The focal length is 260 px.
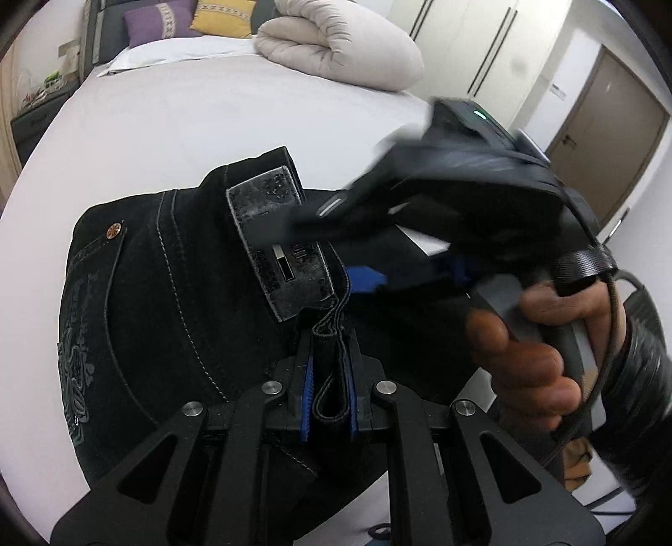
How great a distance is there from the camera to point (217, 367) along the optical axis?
0.429ft

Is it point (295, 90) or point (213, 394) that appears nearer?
point (213, 394)

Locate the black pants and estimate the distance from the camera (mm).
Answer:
[177, 303], 139 mm

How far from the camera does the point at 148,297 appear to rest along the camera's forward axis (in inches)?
5.17

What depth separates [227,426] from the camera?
2.44 inches

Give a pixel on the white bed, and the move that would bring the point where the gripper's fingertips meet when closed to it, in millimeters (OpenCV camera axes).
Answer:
[202, 126], offset (-228, -300, 244)

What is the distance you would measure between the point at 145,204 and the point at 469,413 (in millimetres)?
256

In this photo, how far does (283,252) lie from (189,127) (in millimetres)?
401

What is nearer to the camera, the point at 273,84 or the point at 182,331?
the point at 182,331

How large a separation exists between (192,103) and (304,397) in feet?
2.098

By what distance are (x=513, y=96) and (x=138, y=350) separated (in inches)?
98.72

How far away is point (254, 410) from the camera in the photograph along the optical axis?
65 millimetres

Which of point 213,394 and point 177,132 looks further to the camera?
point 177,132

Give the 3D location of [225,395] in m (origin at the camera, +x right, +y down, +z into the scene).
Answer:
(-0.057, 0.068, 0.125)

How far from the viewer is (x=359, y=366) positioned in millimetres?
91

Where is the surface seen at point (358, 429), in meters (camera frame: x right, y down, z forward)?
(0.008, 0.044, 0.064)

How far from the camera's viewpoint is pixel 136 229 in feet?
0.512

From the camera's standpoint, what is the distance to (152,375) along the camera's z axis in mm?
116

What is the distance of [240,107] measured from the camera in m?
0.459
